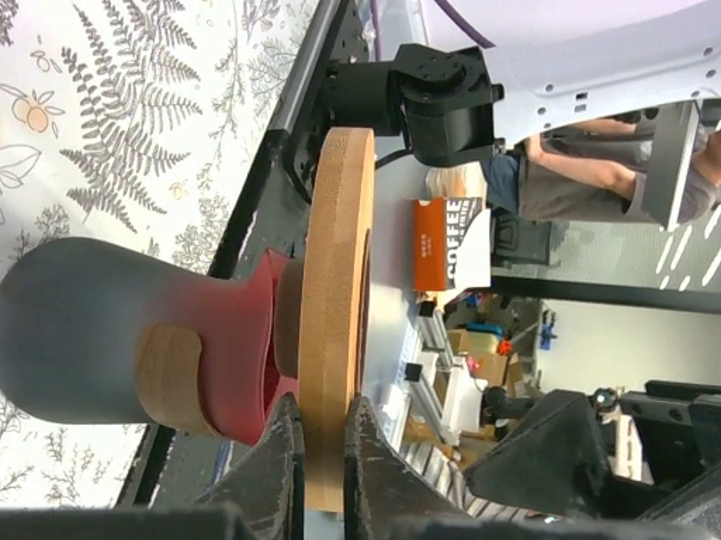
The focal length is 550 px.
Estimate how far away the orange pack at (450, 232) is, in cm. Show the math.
True size ≈ 12.4 cm
Edge pixels: (450, 199), (452, 287)
Size in pixels = √((452 − 450)² + (287 − 199)²) = 88 px
Depth = focal length × true size / size in pixels = 550 × 12.4 / 88 = 77.5 cm
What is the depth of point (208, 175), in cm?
36.1
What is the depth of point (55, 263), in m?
0.240
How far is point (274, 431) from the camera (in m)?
0.113
